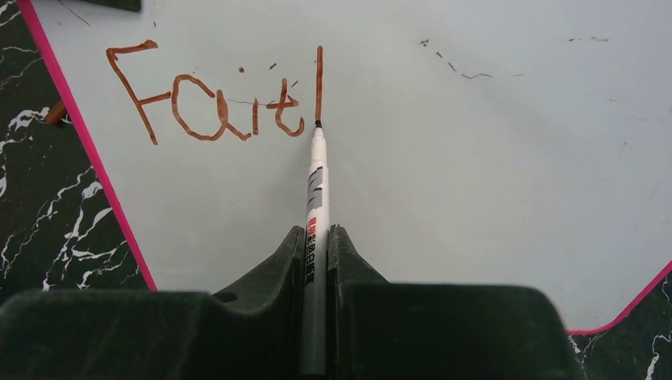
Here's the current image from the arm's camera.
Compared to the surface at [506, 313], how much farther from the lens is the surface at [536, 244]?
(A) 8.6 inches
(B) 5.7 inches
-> A
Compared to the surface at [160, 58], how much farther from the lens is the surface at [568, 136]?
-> 1.1 inches
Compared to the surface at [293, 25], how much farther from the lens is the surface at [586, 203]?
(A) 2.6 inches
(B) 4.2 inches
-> A
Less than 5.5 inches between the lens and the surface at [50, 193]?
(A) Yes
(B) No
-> B
